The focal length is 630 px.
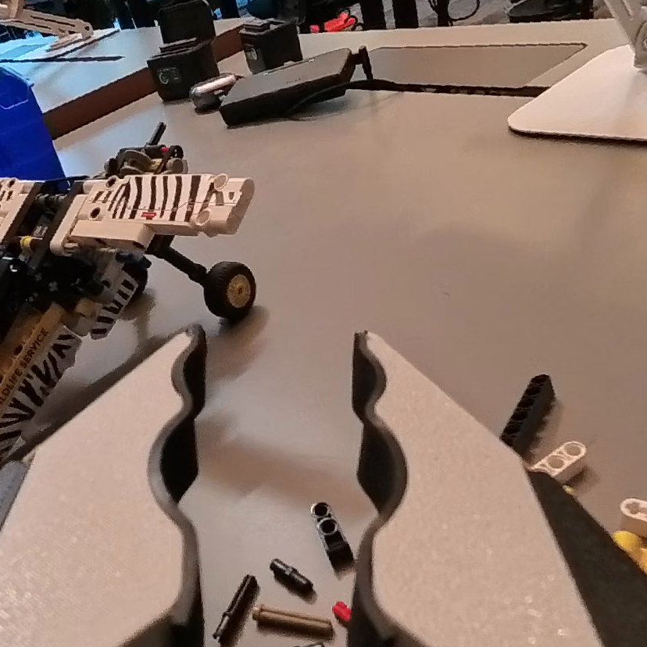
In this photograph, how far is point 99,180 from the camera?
285 mm

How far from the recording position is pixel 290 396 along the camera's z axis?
283 mm

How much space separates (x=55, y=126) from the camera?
0.829 m

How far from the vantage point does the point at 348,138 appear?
1.797ft

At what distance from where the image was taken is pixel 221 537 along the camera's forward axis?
0.736ft

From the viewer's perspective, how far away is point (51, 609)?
0.216 ft

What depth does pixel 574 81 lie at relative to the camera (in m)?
0.510
